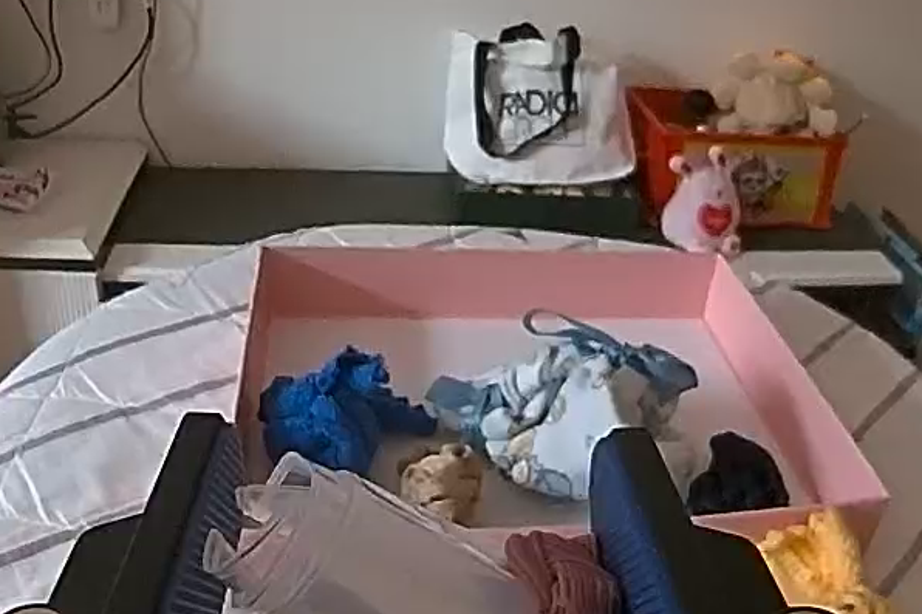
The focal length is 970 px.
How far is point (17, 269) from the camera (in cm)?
133.9
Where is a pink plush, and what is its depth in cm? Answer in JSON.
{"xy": [704, 215], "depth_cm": 147.5}
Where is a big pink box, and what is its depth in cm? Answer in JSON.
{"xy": [421, 307], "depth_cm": 63.5}
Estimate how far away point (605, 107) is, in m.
1.564
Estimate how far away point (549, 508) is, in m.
0.465
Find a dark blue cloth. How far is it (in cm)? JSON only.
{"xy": [327, 418], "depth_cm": 46.2}
